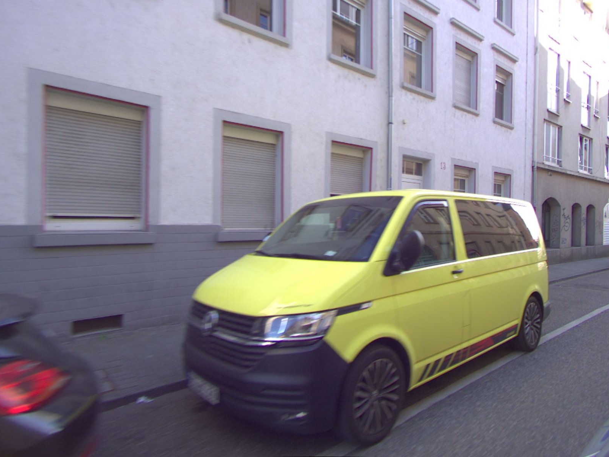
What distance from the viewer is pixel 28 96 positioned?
4.34m

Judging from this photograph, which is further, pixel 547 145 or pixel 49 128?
pixel 547 145

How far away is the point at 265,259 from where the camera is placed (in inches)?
129

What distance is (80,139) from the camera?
481cm

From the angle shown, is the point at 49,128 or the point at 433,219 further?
the point at 49,128

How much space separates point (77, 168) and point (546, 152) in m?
14.4

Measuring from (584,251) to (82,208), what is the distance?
1807 cm

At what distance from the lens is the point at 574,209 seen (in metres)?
15.8

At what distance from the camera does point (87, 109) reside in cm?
486

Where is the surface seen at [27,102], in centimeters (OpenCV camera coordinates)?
(-307, -135, 434)

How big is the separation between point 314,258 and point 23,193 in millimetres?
3485

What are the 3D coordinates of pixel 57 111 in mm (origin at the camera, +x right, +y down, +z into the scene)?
(-2957, -1353, 4671)

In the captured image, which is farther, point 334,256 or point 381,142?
point 381,142

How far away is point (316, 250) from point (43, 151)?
356cm

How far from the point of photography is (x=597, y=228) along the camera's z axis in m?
16.5

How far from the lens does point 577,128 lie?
1484 centimetres

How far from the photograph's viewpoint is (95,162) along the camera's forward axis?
495 centimetres

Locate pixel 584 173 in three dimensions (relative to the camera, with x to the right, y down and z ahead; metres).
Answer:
(11.59, -2.20, 15.05)

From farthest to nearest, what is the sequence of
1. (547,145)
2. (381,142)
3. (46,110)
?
(547,145)
(381,142)
(46,110)

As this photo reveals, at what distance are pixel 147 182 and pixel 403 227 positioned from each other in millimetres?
3624

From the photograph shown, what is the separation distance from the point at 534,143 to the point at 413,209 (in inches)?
472

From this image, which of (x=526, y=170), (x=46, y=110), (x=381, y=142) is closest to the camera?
(x=46, y=110)

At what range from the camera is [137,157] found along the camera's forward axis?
521 centimetres
